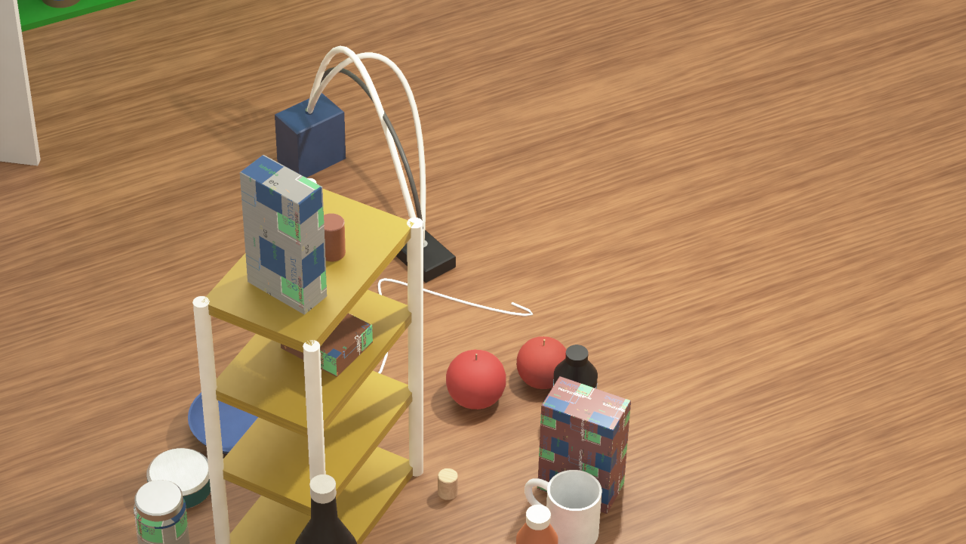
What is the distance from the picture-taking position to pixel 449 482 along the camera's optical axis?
310.2cm

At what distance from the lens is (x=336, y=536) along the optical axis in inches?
109.55

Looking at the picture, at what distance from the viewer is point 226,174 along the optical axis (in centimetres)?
360.0

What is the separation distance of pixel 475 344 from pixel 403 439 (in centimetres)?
20.8

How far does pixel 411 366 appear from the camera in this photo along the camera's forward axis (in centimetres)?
301.6

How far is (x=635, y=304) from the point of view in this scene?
11.168 feet

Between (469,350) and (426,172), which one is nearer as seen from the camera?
(469,350)

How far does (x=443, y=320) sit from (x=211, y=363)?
623mm

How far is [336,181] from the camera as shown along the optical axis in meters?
3.592

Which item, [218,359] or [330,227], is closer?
[330,227]

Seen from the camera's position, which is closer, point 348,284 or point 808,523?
point 348,284

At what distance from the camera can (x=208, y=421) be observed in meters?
2.878

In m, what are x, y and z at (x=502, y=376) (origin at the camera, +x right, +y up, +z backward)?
(0.026, -0.142, -3.216)

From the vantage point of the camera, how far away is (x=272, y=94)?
3.742 m

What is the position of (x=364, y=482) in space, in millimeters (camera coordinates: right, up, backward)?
(-157, -278, -3124)

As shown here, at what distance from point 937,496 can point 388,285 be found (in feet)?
2.761

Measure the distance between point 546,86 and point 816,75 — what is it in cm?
43.7
